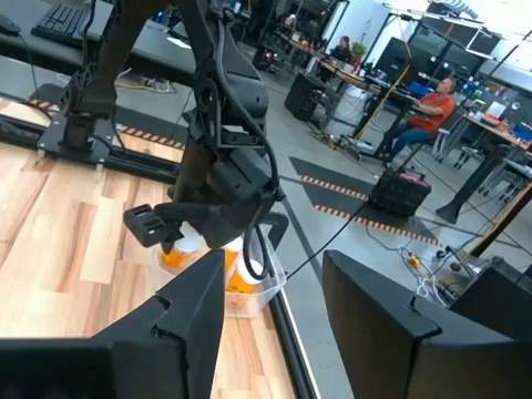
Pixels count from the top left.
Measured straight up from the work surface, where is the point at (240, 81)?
It's 31.9 centimetres up.
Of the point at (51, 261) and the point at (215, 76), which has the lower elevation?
It's the point at (51, 261).
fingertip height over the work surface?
The drop is 34.3 centimetres.
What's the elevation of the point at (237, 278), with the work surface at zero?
It's 5.3 centimetres up.
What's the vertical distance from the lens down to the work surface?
The camera is at 40.7 centimetres.
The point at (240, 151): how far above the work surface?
It's 25.8 centimetres up.
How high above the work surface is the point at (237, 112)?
It's 29.3 centimetres up.
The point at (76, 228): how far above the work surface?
It's 0.0 centimetres up.
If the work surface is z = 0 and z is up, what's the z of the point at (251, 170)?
It's 24.9 centimetres up.
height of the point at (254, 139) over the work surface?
It's 26.8 centimetres up.
